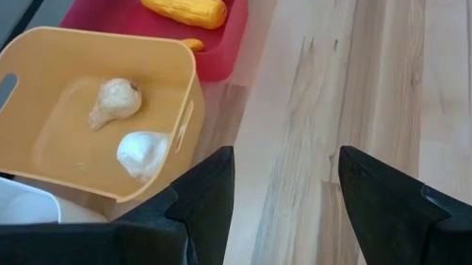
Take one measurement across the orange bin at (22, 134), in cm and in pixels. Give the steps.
Real span: about 16.0 cm
Edge pixels: (62, 184), (98, 32)
Span in the image = sqrt((98 - 62)^2 + (184 - 32)^2) = 156 px
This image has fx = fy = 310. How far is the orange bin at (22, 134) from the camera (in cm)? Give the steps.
Distance = focal length * real span / span in the image = 310 * 16.0 / 156 = 31.8 cm
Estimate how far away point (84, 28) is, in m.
0.354
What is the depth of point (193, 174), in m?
0.082
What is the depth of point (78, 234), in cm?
3.5
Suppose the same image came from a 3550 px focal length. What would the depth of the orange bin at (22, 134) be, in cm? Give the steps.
Distance = focal length * real span / span in the image = 3550 * 16.0 / 156 = 364.1 cm
